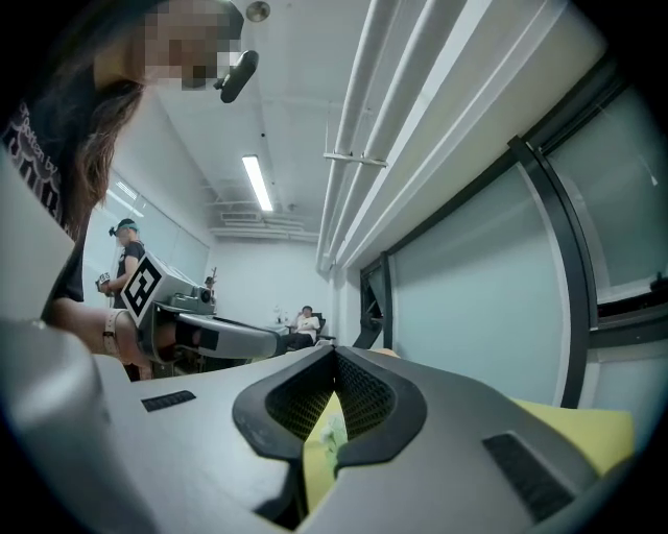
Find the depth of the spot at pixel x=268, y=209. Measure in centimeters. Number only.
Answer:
262.9
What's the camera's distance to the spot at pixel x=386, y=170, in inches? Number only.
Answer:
40.2
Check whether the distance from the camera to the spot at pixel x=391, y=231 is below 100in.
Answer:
Yes
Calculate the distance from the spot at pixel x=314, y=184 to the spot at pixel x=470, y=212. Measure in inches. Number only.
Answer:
97.0
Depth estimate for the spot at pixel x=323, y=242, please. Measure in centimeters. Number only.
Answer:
226.2
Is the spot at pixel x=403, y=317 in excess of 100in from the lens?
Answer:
No
